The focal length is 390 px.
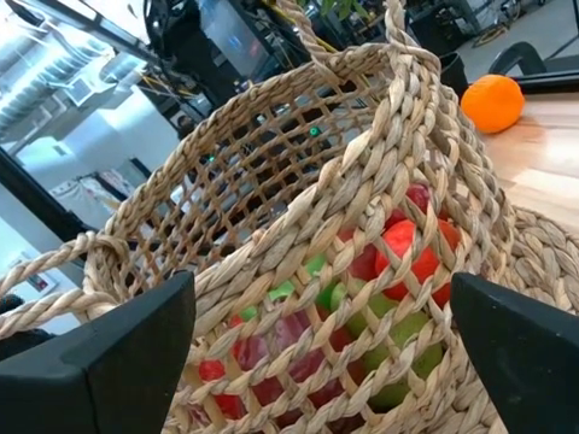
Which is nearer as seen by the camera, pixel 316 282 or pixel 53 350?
pixel 53 350

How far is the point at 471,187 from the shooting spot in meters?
0.212

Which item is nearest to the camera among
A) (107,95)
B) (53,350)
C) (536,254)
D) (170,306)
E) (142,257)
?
(53,350)

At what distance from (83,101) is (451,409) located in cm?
569.4

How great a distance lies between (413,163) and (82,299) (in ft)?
0.554

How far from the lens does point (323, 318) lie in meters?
0.173

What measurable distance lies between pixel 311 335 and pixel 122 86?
5622 mm

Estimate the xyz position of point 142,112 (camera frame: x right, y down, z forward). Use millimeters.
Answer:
(-1944, -1385, 5159)

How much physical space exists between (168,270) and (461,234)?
281 mm

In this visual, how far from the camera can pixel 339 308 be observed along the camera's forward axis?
17.0 cm

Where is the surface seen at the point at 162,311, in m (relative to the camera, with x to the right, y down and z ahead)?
(-0.027, 0.020, 0.081)

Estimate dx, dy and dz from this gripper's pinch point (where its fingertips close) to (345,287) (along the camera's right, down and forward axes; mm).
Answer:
(13, 12, 60)

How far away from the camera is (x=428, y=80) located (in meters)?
0.214

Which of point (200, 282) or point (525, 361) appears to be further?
point (200, 282)

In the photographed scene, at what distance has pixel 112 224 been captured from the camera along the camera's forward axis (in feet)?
1.027

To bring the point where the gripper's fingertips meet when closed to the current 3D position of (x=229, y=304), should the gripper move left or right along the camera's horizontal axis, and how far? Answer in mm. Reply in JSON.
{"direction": "left", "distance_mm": 35}

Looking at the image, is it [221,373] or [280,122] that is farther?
[280,122]

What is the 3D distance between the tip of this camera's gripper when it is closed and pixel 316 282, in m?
0.051

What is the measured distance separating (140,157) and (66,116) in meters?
1.001

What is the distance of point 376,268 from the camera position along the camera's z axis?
17.8cm

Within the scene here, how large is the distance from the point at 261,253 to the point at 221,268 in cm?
1.7

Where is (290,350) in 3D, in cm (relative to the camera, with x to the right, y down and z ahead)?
(0.0, 5.7, 16.5)

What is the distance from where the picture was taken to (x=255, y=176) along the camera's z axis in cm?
42.6

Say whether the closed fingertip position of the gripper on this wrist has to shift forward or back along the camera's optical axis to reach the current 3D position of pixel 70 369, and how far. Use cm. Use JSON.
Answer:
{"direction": "back", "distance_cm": 5.3}

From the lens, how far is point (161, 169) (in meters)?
0.366

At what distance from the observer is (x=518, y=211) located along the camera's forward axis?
0.352 meters

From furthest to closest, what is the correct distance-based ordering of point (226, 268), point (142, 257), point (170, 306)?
point (142, 257) → point (226, 268) → point (170, 306)
